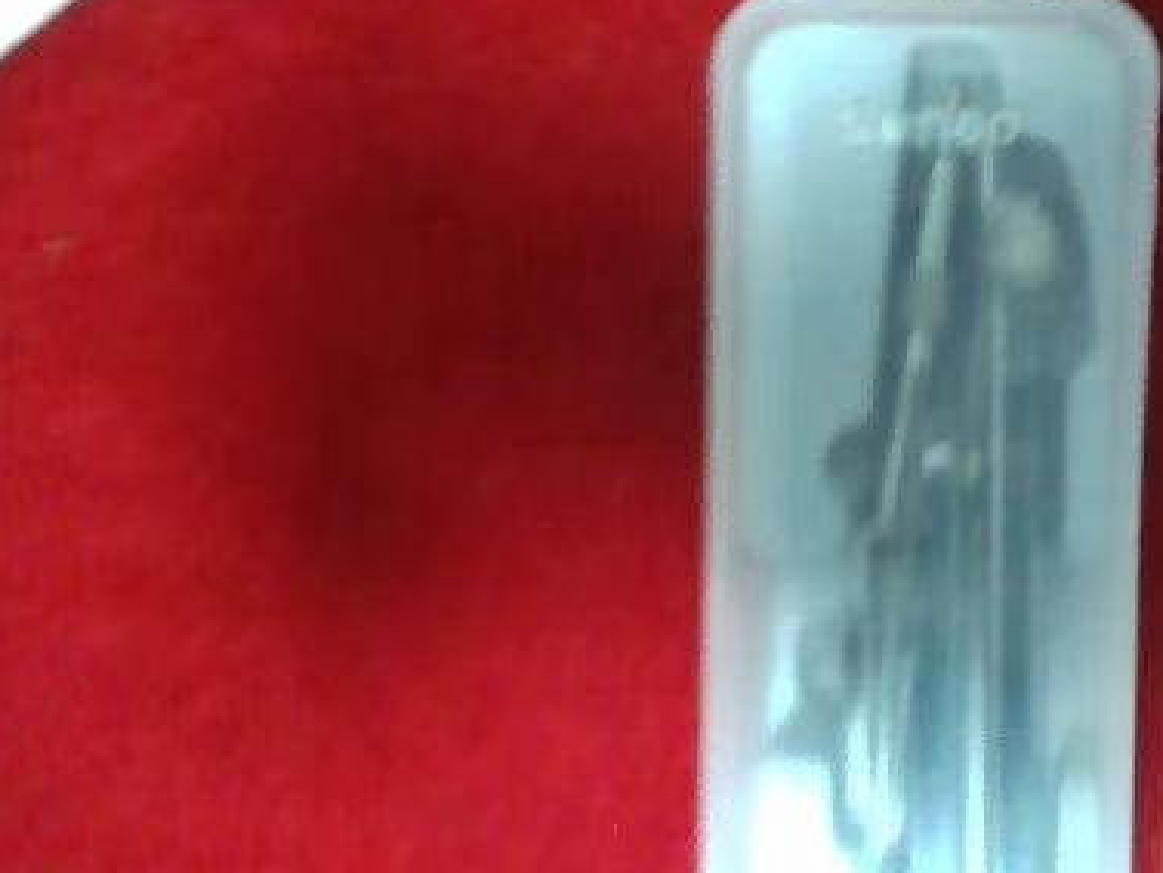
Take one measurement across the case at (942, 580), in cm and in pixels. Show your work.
Actual size ≈ 3.5 cm
Endpoints: (708, 576), (1134, 584)
Apparent size = √((1134 − 708)² + (584 − 576)²) = 426 px
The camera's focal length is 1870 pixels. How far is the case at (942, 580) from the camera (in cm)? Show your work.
Distance = focal length × actual size / apparent size = 1870 × 3.5 / 426 = 15.4 cm
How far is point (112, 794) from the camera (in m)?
0.16
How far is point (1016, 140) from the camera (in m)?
0.15
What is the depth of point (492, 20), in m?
0.16
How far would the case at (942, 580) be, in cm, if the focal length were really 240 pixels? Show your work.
Distance = focal length × actual size / apparent size = 240 × 3.5 / 426 = 2.0 cm
